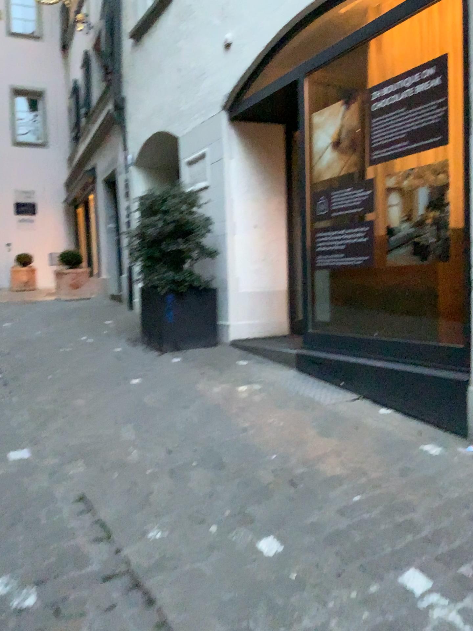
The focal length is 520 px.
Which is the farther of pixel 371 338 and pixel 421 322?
pixel 371 338

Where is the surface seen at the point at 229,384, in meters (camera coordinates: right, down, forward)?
(-0.05, 0.56, 3.88)

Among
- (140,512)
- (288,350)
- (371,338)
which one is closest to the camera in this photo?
(140,512)

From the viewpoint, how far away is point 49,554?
1.92m

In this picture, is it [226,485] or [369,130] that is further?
[369,130]

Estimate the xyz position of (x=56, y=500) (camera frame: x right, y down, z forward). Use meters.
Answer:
(-0.79, 0.84, 2.30)

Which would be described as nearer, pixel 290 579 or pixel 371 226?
pixel 290 579

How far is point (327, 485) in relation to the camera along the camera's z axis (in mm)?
2424

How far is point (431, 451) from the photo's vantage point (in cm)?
276

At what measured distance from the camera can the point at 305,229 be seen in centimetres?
431

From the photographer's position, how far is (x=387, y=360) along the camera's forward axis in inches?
141

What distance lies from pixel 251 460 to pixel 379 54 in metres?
2.74

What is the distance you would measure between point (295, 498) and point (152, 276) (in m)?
3.09

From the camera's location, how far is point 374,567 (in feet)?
6.16

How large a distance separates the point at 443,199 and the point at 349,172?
0.87 m

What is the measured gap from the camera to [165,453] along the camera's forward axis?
9.09 feet

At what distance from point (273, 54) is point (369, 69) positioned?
1.21 metres

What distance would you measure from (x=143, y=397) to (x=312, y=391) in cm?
120

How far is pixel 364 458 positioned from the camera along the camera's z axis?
2.69 m

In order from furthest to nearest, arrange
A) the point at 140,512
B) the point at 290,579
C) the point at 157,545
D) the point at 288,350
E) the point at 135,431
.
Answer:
the point at 288,350 → the point at 135,431 → the point at 140,512 → the point at 157,545 → the point at 290,579

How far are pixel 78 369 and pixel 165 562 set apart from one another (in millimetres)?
2557

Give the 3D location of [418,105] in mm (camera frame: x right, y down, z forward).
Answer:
(1160, -1282, 3307)

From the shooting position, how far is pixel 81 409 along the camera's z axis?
3.41 metres
